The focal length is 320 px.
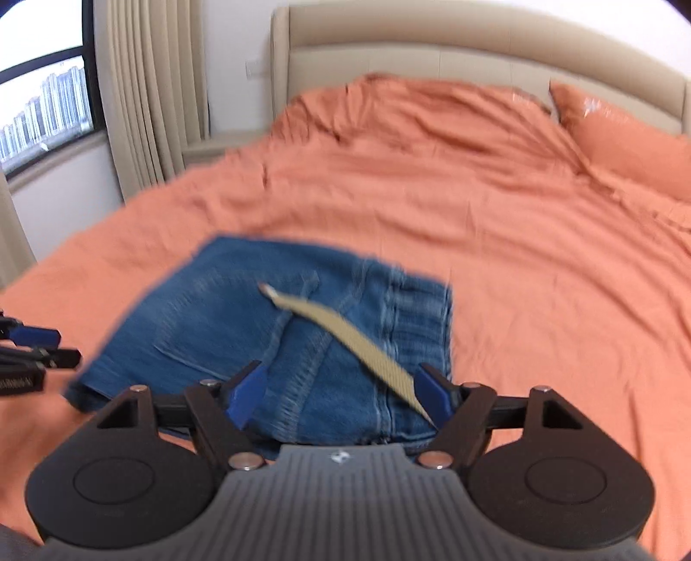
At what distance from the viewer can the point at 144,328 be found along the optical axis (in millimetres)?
278

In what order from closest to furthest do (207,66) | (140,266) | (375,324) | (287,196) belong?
(375,324), (140,266), (287,196), (207,66)

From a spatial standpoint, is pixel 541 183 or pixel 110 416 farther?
pixel 541 183

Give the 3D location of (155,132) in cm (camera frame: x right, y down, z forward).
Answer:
(-85.2, -70.5, 111.1)

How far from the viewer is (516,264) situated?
1.205ft

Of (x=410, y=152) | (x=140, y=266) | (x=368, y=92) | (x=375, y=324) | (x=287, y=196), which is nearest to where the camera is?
(x=375, y=324)

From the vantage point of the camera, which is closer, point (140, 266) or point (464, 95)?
point (140, 266)

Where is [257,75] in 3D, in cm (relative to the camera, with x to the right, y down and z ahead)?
(-45.1, -108.1, 129.9)

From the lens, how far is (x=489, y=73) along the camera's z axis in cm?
89.7

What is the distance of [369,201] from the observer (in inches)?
19.02

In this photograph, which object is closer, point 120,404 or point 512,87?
point 120,404

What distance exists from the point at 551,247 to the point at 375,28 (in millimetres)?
1142

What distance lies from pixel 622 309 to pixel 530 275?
14.5 cm

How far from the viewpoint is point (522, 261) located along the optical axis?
37.3cm

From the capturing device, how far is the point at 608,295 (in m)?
0.319

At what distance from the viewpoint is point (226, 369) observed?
0.793 feet

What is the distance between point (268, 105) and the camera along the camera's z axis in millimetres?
1384

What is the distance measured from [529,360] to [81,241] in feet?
2.243

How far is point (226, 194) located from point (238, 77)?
1.303 m

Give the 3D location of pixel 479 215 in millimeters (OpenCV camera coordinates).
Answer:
(204, -117, 458)

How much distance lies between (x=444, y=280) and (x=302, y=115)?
86.2 centimetres

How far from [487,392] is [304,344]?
18.6 centimetres

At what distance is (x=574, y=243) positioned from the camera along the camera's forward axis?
409mm
